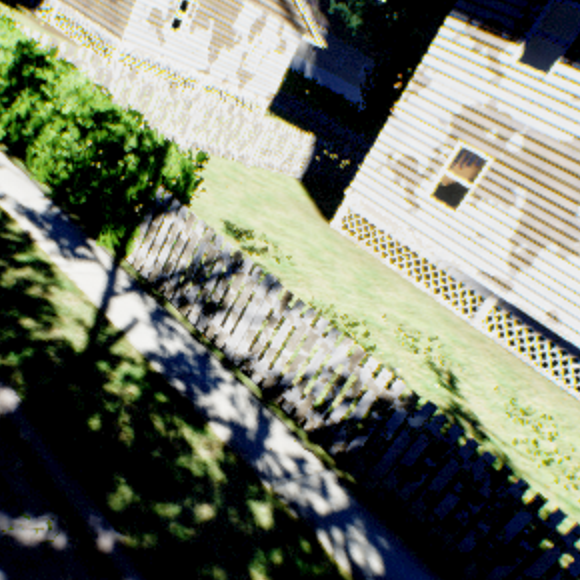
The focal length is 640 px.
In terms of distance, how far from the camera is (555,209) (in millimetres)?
16250

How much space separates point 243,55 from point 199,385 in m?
27.1

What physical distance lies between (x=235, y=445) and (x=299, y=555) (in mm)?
1437

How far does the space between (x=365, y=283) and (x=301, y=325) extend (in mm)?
8193

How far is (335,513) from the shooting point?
6419 mm

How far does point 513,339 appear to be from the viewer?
18356mm

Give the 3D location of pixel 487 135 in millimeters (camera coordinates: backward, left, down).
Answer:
(-17199, -4644, -3638)

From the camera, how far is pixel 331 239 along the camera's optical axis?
18.3m

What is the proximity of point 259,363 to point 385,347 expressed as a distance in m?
4.65

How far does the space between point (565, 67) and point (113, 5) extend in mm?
18042

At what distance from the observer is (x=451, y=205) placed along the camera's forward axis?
68.8ft

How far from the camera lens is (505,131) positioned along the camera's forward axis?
55.7 ft

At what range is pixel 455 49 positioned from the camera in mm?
17749

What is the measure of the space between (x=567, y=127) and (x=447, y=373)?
276 inches

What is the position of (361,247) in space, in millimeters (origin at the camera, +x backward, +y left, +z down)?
(-19001, -1876, -1094)

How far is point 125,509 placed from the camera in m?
4.89

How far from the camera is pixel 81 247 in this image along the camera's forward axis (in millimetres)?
9067

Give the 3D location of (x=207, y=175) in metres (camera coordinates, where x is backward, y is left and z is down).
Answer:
(-17.77, 2.36, -3.03)
